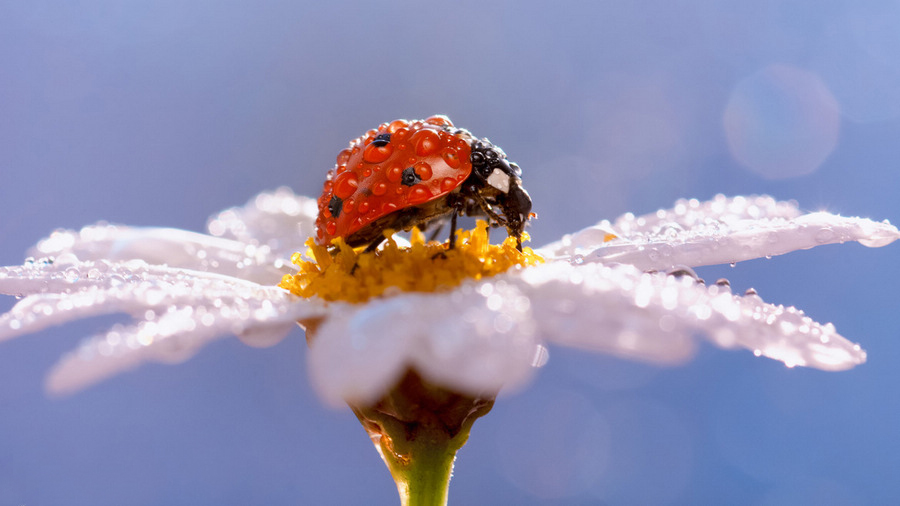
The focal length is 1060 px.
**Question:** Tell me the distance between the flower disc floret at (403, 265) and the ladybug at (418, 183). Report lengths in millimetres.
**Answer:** About 3 millimeters.

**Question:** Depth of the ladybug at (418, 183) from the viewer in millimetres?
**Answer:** About 38 millimeters.

